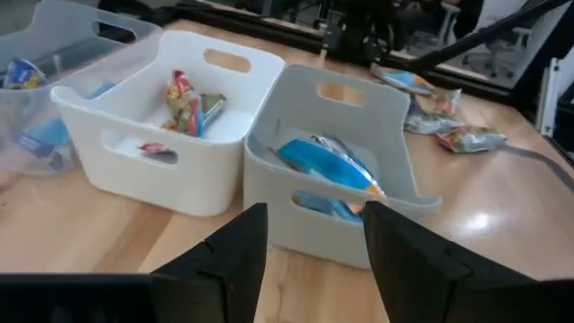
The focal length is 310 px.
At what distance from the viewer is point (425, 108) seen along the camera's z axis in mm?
526

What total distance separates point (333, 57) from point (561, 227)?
0.456 m

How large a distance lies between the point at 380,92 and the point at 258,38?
380 millimetres

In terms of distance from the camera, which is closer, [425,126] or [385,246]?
[385,246]

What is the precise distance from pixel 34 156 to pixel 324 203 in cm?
22.3

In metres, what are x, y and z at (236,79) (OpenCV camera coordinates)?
(-0.059, -0.096, 0.367)

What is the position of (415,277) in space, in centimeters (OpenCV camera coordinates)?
(3.0, 2.7, 7.1)

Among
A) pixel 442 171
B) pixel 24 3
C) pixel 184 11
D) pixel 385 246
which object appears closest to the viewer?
pixel 385 246

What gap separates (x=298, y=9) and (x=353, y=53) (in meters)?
1.980

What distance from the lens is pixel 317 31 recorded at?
2.342 feet

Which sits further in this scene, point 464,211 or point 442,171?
point 442,171

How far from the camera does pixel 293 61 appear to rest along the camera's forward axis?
0.579 metres

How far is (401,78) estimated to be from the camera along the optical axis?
0.577 meters

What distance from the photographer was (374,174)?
1.121 ft

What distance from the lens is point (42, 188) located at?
0.239m

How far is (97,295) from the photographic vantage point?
0.115 feet

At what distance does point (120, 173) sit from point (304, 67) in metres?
0.212

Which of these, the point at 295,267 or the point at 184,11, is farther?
the point at 184,11

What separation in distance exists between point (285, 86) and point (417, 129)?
216 mm

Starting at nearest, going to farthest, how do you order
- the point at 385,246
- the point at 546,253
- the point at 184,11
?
the point at 385,246, the point at 546,253, the point at 184,11

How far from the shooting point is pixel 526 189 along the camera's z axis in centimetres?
38.4

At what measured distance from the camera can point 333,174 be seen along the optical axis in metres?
0.283

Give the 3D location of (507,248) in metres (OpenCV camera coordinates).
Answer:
(0.212, 0.083, 0.294)
